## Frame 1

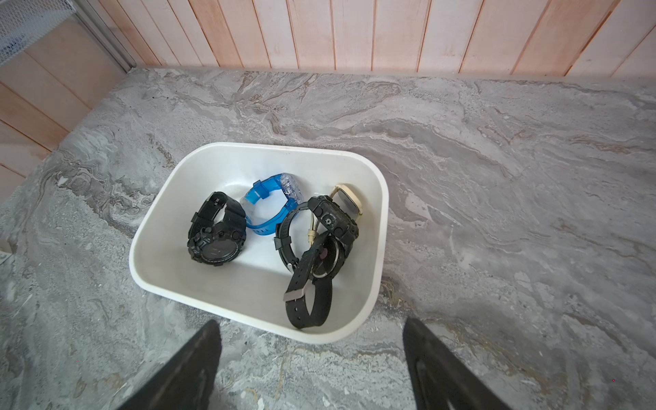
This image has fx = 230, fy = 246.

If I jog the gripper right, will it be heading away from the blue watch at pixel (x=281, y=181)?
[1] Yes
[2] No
[1] Yes
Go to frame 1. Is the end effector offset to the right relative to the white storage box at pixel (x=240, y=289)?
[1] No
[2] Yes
[2] Yes
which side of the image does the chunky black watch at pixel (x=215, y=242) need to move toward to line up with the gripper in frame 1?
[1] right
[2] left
[1] right
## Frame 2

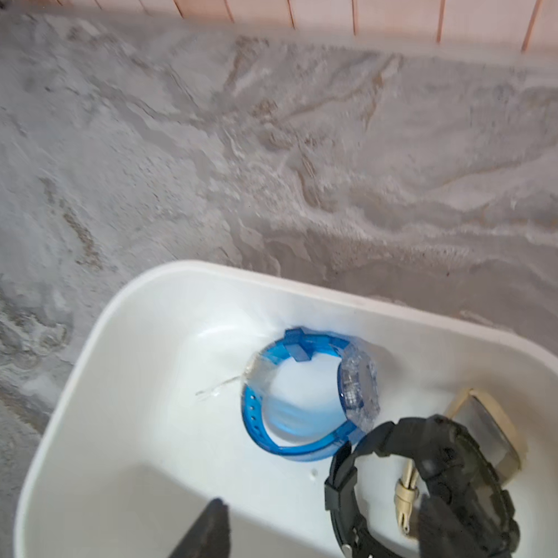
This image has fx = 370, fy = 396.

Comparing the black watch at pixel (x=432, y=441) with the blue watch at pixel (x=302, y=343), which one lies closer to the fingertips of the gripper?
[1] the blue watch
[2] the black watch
[2] the black watch
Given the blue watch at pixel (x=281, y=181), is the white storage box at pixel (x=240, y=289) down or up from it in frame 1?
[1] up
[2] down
[2] down
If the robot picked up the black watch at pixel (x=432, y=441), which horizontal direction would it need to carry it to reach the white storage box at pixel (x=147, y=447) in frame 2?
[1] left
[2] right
[1] left
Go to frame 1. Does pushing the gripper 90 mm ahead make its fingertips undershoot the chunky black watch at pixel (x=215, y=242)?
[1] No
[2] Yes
[2] Yes
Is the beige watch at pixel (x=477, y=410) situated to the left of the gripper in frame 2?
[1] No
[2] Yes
[1] No
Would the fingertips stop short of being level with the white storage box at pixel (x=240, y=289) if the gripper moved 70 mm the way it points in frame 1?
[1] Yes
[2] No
[1] Yes
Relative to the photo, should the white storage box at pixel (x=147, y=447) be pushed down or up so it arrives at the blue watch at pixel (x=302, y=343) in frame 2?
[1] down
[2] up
[2] up
